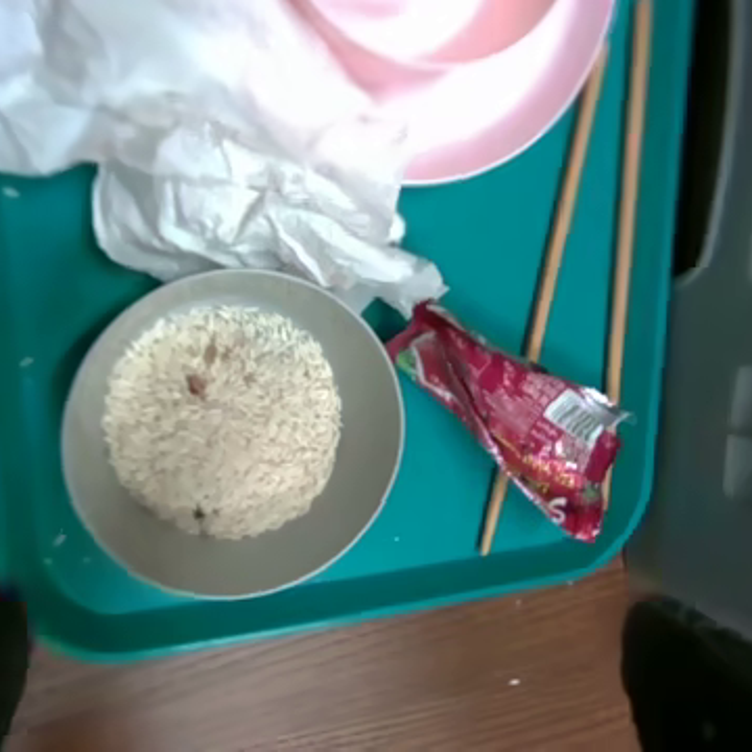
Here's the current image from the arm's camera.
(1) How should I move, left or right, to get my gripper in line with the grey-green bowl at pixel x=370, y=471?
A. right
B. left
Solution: A.
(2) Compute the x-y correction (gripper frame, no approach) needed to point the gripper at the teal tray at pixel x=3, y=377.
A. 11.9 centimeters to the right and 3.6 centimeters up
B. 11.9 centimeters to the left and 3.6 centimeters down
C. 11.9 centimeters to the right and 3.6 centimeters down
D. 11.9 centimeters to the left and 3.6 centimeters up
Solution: B.
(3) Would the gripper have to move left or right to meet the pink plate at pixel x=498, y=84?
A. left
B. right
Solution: B.
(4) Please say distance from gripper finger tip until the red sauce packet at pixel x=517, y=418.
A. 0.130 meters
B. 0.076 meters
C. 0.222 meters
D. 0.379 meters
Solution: C.
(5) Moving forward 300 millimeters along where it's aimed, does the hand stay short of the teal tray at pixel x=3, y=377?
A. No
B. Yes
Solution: A.
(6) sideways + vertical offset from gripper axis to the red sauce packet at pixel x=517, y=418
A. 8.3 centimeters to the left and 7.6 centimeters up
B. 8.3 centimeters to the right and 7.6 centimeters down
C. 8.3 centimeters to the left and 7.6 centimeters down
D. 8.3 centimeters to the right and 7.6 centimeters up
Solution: B.
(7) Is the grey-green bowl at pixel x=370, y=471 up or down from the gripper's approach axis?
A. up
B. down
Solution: B.
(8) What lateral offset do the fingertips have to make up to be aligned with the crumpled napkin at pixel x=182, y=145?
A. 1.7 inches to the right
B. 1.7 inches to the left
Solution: B.
